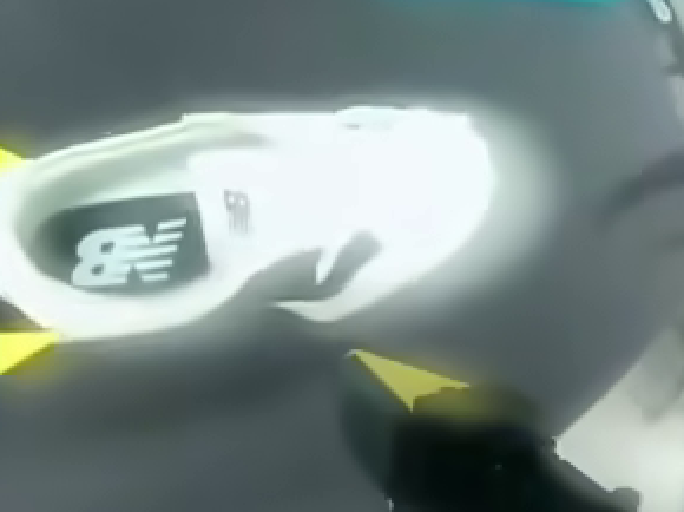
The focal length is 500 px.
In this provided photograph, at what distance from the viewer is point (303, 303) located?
0.942 feet

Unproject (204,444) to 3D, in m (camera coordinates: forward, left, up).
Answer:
(0.263, 0.071, -0.109)

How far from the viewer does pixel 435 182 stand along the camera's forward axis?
25.9cm

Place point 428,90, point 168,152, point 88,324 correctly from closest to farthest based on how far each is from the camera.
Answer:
point 88,324 → point 168,152 → point 428,90

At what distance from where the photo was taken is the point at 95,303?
6.92 inches

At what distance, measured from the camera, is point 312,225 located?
20.8 centimetres

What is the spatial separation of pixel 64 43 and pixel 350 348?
26.1 centimetres

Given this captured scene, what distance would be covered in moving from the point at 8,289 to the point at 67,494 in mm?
152

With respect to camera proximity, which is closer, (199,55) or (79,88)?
(79,88)

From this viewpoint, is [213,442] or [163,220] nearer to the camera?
[163,220]

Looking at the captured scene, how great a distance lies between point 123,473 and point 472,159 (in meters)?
0.264

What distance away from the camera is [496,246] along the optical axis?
371 mm

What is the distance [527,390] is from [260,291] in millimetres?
266

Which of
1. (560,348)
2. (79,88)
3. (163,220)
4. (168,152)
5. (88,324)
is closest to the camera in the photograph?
(88,324)

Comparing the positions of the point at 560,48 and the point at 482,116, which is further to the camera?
the point at 560,48

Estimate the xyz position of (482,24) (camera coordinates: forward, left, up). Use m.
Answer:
(0.405, -0.140, 0.194)

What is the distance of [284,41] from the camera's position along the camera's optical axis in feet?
1.034

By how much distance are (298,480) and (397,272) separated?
0.449 feet

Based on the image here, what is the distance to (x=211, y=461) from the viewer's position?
10.40 inches

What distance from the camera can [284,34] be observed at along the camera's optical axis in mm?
316

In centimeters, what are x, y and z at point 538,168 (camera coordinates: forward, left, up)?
(40.5, -17.5, 6.6)

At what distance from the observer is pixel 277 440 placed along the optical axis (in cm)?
28.2

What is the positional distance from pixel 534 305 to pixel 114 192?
0.322 metres
